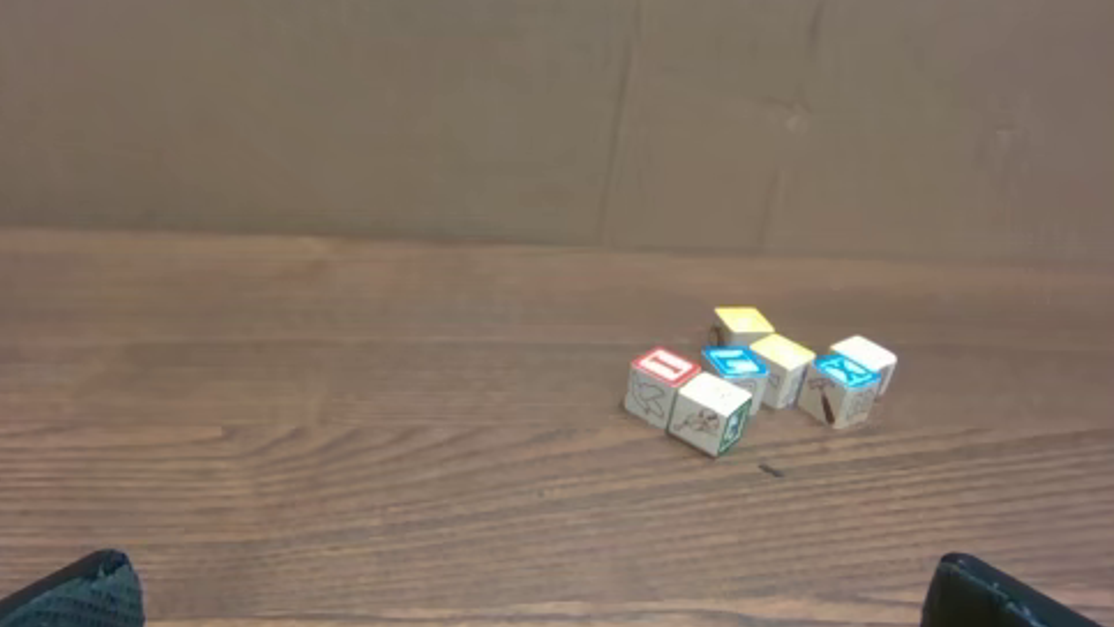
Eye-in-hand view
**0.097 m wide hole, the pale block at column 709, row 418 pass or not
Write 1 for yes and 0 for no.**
1

